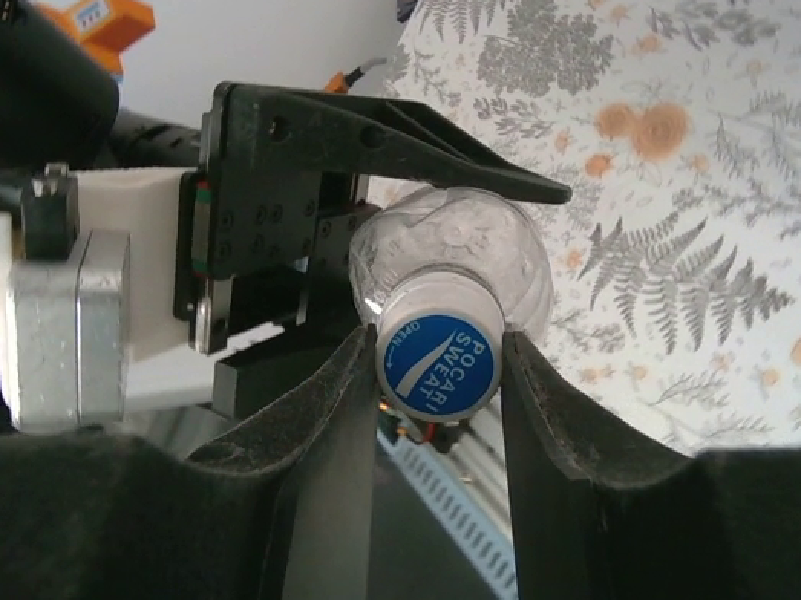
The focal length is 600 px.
- How far back from the lens is the bottle cap at (441, 325)?
- 0.131 meters
